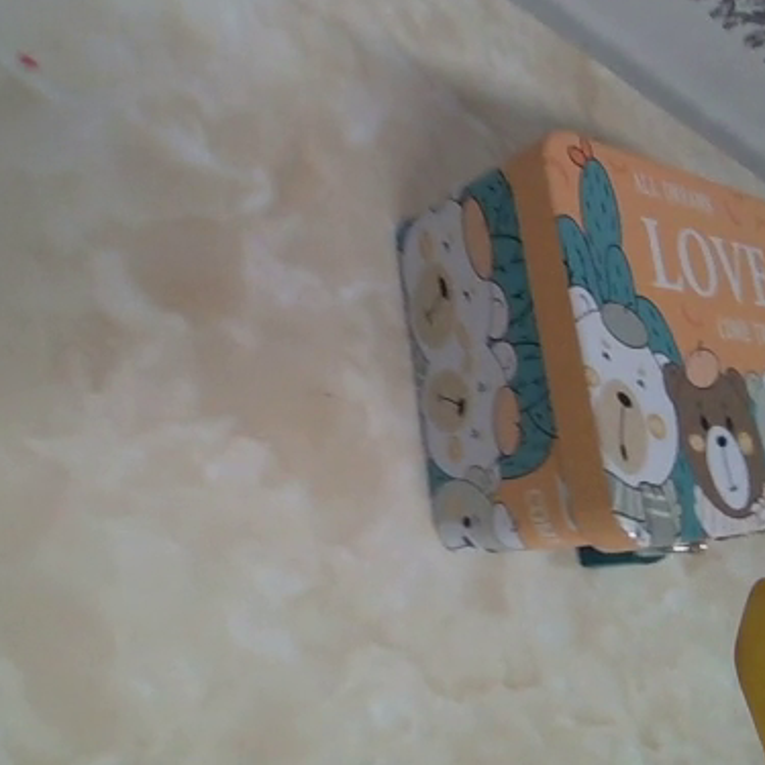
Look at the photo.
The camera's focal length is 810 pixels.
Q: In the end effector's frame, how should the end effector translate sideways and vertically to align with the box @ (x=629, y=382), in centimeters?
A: 8.5 cm right / 4.7 cm down
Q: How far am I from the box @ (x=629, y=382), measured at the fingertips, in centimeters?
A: roughly 16.7 cm
